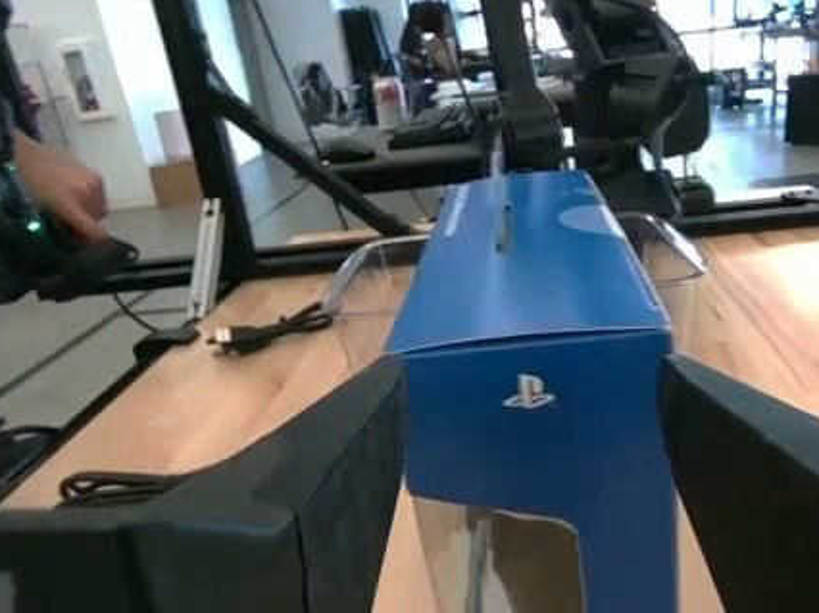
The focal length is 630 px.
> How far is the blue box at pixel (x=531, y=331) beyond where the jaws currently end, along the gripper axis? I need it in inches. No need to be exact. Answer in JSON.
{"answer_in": 1}
